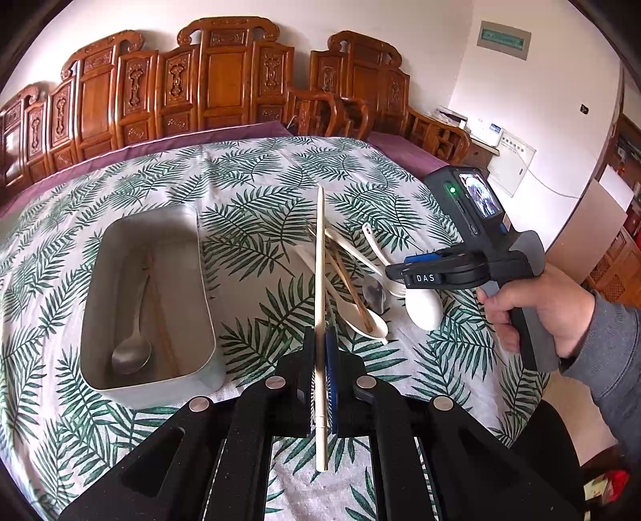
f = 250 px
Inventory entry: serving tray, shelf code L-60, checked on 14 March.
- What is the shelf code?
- The shelf code is L-60.
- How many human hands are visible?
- There is one human hand visible.
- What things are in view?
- In view are a table with a leaf-print cloth, a metal tray, spoons and other utensils, a pale stick, a carved wooden bench, and a hand holding a black device.
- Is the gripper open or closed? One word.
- Closed
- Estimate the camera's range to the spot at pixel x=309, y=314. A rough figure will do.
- 245 mm.
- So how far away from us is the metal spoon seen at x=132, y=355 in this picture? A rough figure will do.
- 156 mm.
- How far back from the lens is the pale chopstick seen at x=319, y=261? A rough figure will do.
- 164 mm.
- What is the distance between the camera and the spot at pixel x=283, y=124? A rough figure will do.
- 1092 mm.
